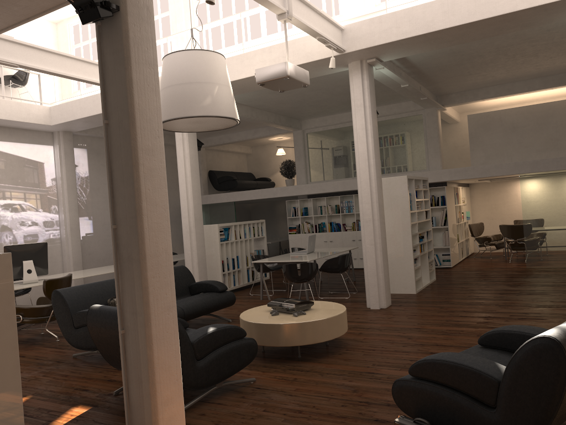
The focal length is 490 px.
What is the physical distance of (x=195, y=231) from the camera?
1223 cm

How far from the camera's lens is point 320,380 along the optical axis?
5979 millimetres

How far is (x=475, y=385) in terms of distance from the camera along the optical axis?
3.69 metres

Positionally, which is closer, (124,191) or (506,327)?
(124,191)

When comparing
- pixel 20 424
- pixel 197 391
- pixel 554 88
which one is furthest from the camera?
pixel 554 88

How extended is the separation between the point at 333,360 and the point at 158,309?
10.3 feet

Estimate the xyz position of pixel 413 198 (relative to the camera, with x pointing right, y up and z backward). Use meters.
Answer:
(3.13, 0.32, -11.73)

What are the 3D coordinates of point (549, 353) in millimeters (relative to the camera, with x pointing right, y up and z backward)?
(1743, -923, -3204)

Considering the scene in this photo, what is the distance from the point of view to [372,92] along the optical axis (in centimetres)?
997

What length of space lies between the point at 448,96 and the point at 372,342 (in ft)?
33.5

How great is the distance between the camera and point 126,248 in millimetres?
4385

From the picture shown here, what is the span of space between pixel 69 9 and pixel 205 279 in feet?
28.9

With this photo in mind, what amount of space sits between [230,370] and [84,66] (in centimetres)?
719

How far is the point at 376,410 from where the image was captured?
498 cm

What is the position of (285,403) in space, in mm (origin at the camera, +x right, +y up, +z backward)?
(27, -2079, -5352)

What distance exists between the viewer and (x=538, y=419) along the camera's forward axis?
329 cm

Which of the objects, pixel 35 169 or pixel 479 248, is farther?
pixel 479 248

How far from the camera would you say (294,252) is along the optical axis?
13233 mm

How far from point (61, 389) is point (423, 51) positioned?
8.45 m

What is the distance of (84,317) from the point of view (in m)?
7.54

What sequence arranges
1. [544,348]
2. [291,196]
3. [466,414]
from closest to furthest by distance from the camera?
[544,348] < [466,414] < [291,196]

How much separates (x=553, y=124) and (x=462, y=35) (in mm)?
7209
